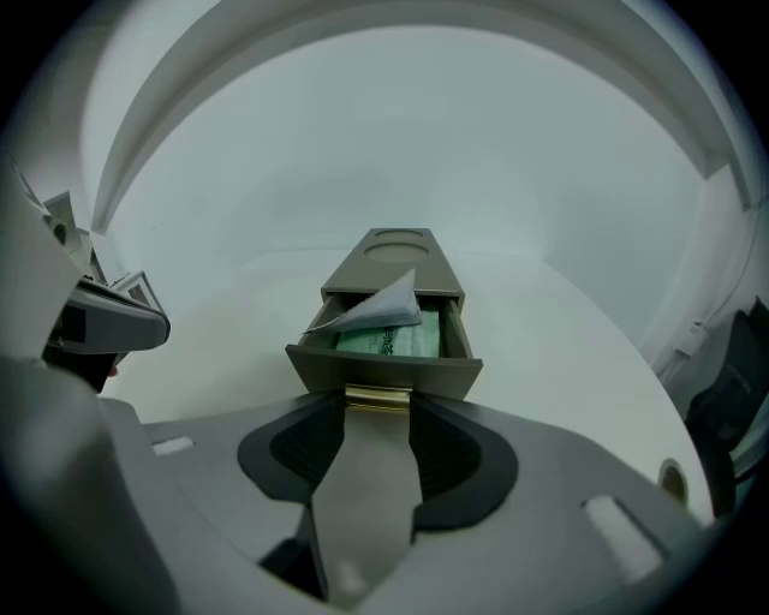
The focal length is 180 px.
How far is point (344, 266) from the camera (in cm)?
15.8
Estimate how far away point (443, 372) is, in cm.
9.5
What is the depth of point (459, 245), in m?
0.41
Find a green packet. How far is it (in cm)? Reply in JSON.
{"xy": [417, 340], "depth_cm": 12.3}
